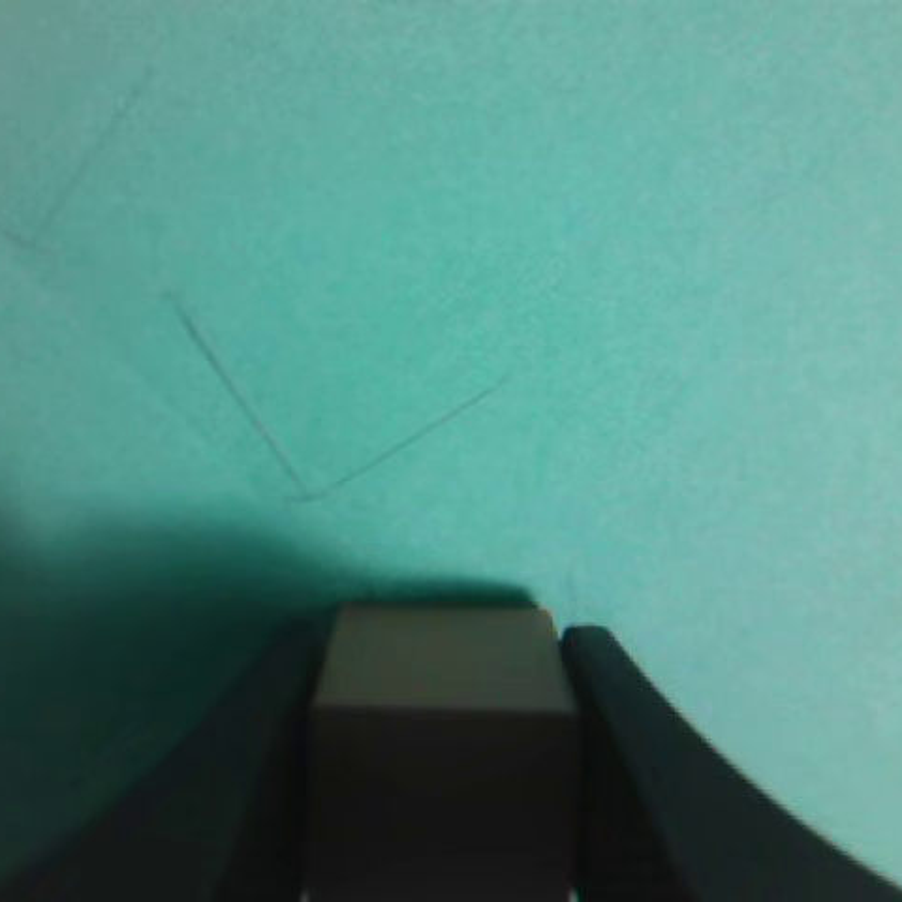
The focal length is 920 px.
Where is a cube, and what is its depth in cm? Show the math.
Location: (436, 752)
Edge pixels: (309, 752), (579, 752)
Size in the image = 579 − 309 = 270 px
True size ≈ 2.8 cm
Distance = focal length × true size / size in the image = 920 × 2.8 / 270 = 9.5 cm
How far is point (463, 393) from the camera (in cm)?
12.0
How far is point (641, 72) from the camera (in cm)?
11.4
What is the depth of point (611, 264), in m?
0.118
